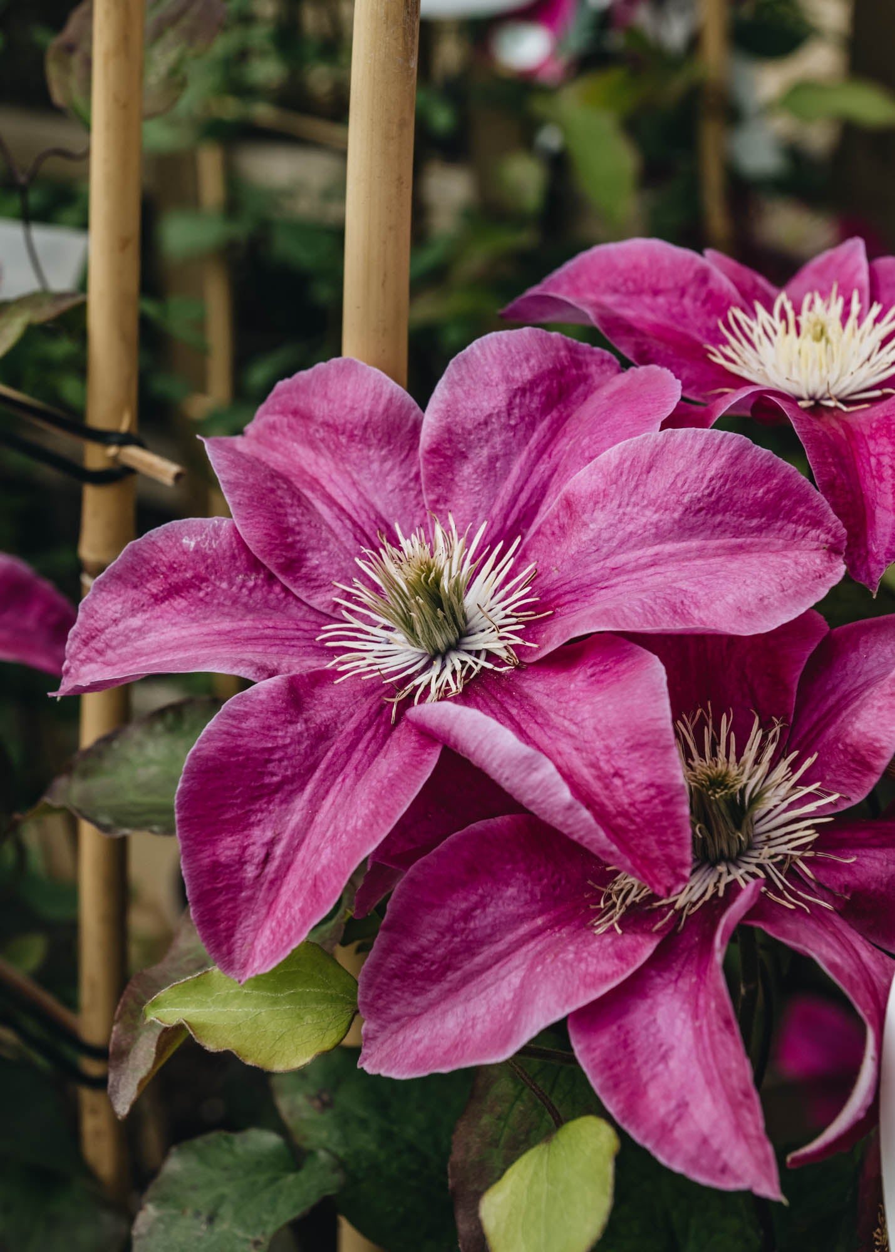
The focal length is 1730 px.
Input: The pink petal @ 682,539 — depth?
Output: 304 millimetres
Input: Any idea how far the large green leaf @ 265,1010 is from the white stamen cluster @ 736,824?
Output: 92 millimetres
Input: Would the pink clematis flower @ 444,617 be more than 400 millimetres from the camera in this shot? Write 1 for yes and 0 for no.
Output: 0
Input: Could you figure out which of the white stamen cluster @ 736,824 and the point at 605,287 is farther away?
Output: the point at 605,287
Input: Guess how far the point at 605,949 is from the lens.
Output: 293 millimetres
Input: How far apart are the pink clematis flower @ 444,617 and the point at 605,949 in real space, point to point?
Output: 72 millimetres
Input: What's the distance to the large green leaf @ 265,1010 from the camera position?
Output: 315 millimetres
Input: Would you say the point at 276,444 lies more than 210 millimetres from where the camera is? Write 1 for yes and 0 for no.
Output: 1
